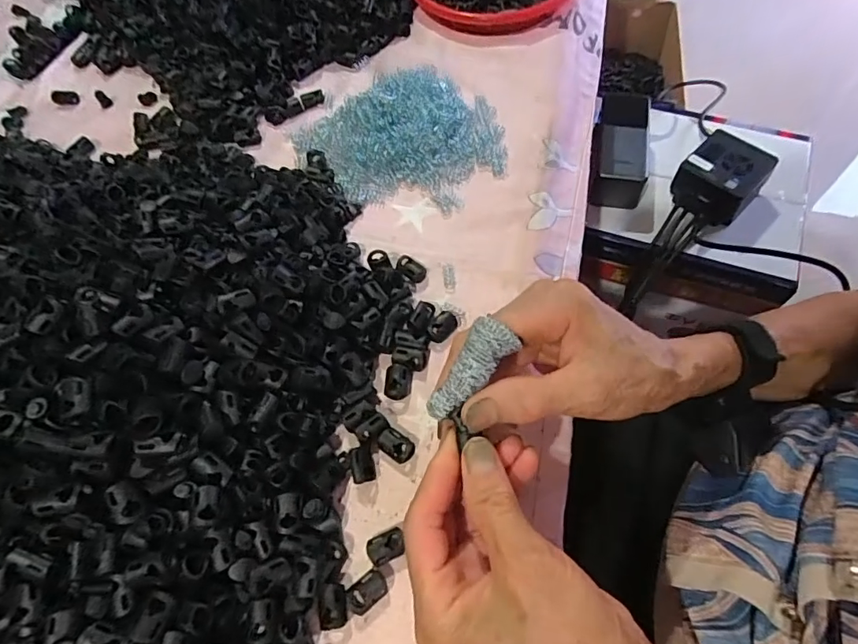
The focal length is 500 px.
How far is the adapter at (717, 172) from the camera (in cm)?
54.2
